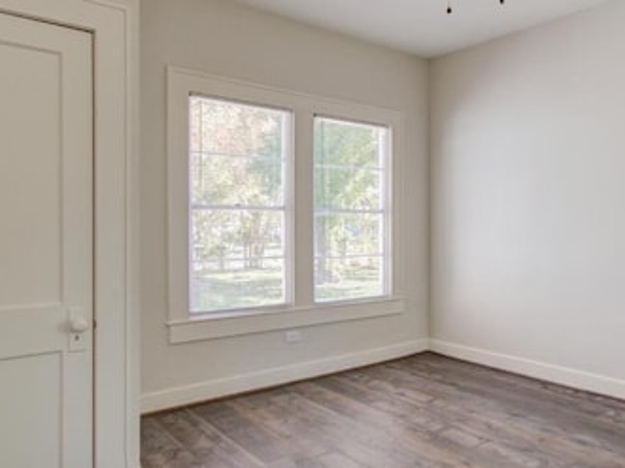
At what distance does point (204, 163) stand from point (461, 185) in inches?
92.1

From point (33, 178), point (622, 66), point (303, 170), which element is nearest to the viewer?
point (33, 178)

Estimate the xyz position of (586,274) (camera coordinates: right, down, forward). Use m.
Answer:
(2.13, 0.32, 3.85)

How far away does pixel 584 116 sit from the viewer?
383cm

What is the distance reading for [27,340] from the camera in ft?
7.88

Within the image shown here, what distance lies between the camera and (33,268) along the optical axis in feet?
7.90

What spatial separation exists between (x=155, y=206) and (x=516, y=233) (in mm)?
2862

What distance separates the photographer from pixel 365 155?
194 inches

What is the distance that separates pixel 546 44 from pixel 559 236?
5.20 ft

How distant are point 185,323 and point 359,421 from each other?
1398mm

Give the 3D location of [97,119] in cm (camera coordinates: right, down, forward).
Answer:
(-91, -50, 250)

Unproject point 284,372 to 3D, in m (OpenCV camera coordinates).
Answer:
(-0.19, 1.11, 4.38)

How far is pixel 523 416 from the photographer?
3.41 meters

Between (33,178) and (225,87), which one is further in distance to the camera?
(225,87)

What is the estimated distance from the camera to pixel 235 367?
13.7 feet

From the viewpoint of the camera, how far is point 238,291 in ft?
13.9

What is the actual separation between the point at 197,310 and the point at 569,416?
8.87 feet

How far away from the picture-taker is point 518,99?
434 cm

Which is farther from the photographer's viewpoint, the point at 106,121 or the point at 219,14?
the point at 219,14

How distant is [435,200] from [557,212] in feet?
4.57

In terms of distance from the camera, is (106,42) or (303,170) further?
(303,170)

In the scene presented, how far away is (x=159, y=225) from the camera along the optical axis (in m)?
3.89

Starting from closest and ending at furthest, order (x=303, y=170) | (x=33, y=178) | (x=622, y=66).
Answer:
(x=33, y=178), (x=622, y=66), (x=303, y=170)
